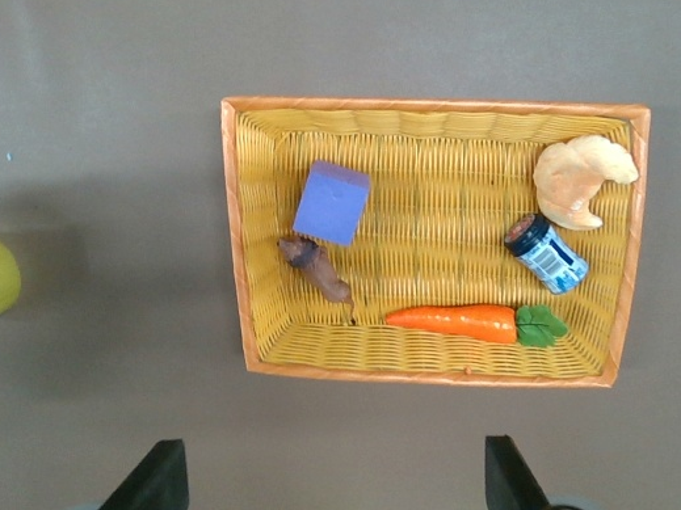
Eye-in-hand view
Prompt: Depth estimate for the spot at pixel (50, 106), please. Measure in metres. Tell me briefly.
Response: Estimated at 0.57 meters.

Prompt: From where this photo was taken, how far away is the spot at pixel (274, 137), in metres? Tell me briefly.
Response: Around 0.53 meters.

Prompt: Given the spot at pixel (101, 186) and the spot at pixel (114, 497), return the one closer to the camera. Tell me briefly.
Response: Looks like the spot at pixel (114, 497).

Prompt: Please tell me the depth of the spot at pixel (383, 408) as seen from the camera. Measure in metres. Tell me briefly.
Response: Around 0.61 meters.

